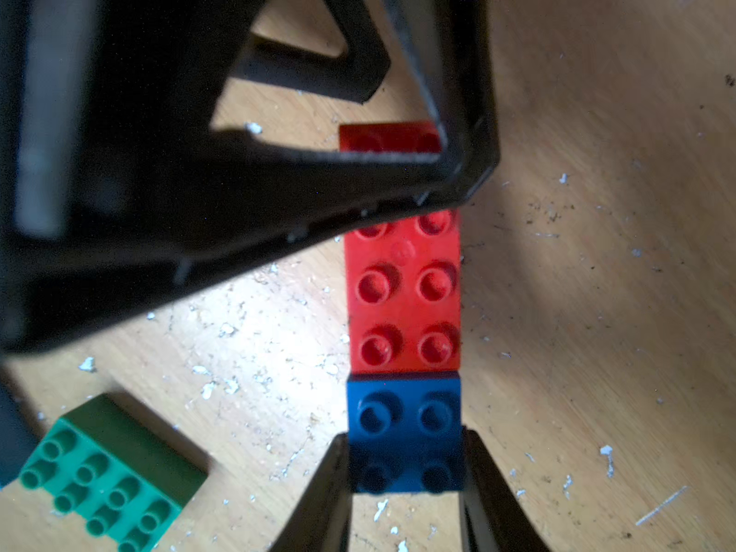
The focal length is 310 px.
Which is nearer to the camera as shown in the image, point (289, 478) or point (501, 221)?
point (501, 221)

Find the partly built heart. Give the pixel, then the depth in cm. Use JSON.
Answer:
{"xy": [403, 296], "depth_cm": 8.0}

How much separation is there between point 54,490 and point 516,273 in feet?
0.73

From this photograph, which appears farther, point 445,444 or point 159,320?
point 159,320

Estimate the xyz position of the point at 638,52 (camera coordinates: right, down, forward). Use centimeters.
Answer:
(11.4, -8.8, 11.9)

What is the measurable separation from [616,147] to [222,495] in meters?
0.24

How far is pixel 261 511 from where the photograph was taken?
0.532 ft

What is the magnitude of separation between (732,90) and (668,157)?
0.04 metres

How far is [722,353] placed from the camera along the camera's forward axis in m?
0.13

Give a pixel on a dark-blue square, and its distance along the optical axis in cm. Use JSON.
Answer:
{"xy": [405, 415], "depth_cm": 8.0}

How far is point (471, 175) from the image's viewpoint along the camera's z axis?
69mm

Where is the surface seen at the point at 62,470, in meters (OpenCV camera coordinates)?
(-0.132, 0.078, 0.147)

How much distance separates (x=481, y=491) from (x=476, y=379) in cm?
8.1

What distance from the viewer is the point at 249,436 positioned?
15.8 centimetres

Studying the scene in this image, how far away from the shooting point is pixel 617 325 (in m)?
0.13

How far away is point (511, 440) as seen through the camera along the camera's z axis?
145 millimetres

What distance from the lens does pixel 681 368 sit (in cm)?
13.3

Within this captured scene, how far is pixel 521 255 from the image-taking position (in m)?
0.13
